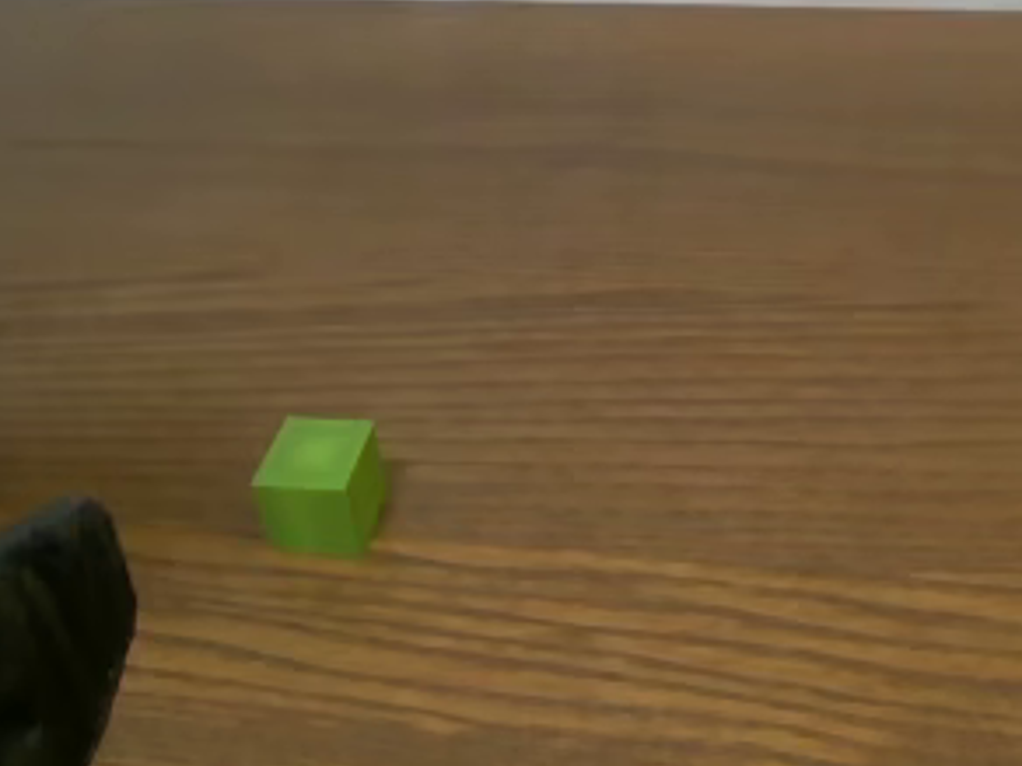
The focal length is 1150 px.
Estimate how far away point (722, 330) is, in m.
0.396
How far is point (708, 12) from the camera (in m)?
0.625
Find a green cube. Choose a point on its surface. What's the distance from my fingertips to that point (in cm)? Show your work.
Where the fingertips would meet: pixel (684, 566), depth ≈ 9.9 cm
Green cube: pixel (323, 484), depth ≈ 30.5 cm
Forward = object depth − fingertip depth = 30.5 − 9.9 = 20.6 cm
Right of the fingertips ≈ -9.5 cm
Down from the fingertips ≈ 4.1 cm
Total distance = √(forward² + right² + down²) = √(20.6² + (-9.5)² + 4.1²) = 23.1 cm
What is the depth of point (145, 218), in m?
0.463
